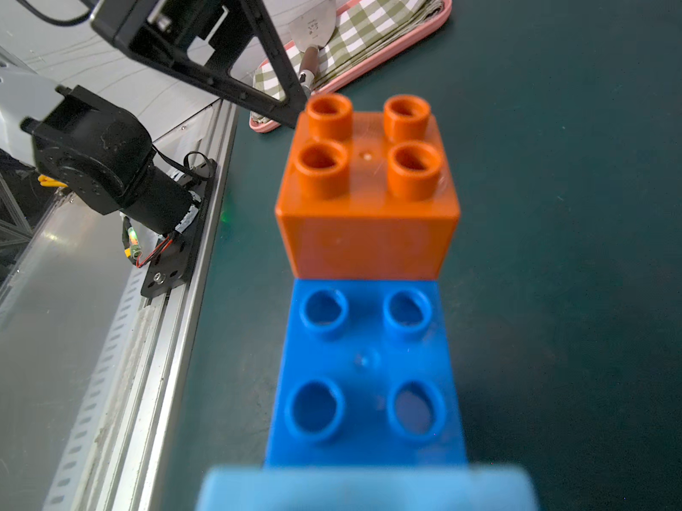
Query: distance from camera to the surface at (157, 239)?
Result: 15.6 inches
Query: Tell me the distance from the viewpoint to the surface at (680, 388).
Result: 4.8 inches
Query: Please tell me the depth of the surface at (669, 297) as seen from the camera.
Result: 5.5 inches
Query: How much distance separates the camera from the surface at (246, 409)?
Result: 8.5 inches
